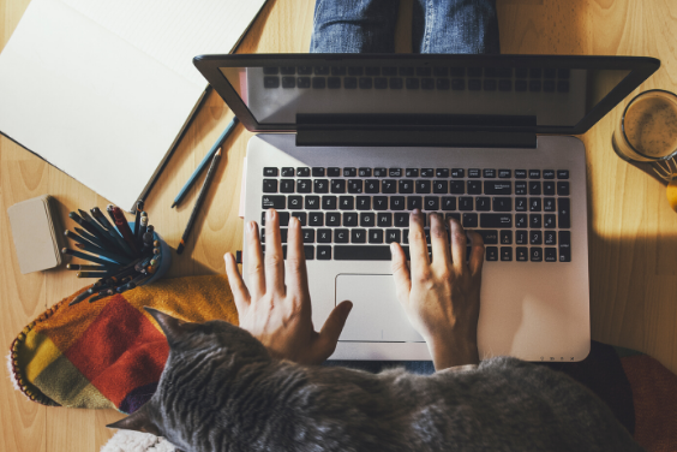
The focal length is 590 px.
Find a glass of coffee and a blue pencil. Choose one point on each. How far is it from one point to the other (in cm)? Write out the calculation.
Glass of coffee: at (654, 131), depth ≈ 65.7 cm
Blue pencil: at (204, 162), depth ≈ 70.3 cm
Gap in the image plane ≈ 51.5 cm
Depth gap = 70.3 − 65.7 = 4.6 cm
Straight-line distance = √(gap in the image plane² + depth gap²) = √(51.5² + 4.6²) = 51.7 cm
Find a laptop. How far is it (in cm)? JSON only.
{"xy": [439, 166], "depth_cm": 63.2}
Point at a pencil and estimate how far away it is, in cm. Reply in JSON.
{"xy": [199, 200], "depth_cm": 70.3}
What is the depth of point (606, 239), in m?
0.69
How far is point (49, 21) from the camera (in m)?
0.70
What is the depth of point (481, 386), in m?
0.52
